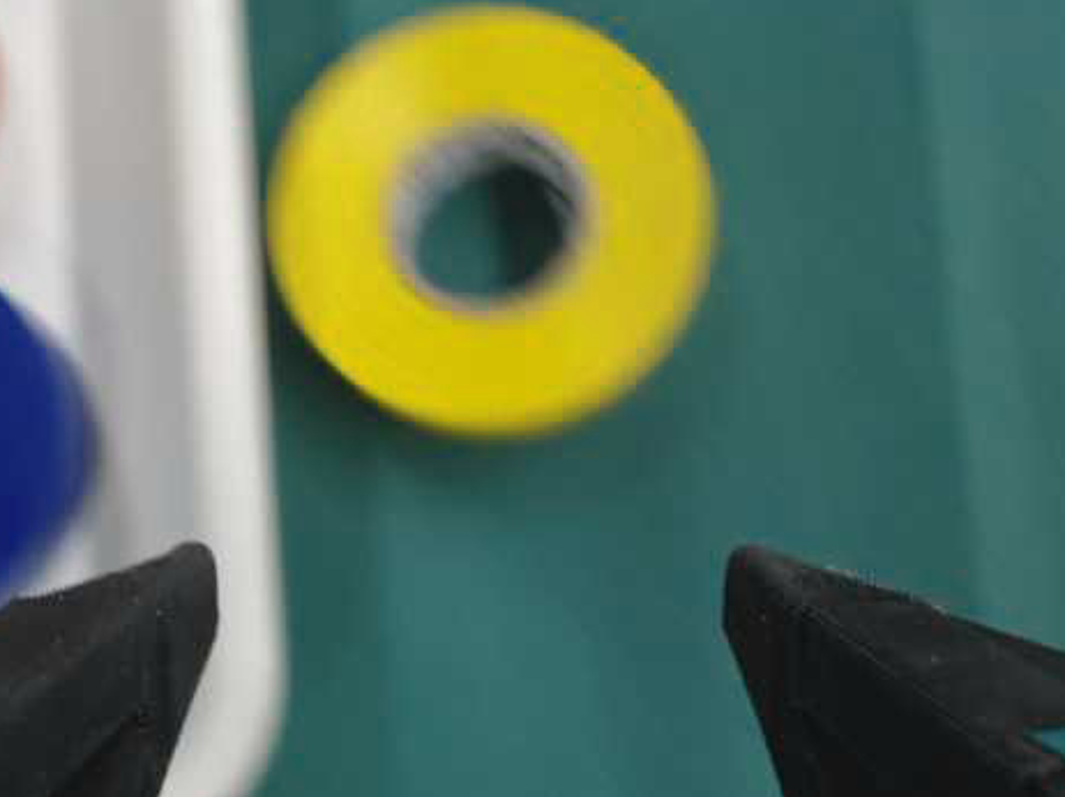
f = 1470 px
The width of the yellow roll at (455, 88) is 0.075 metres.
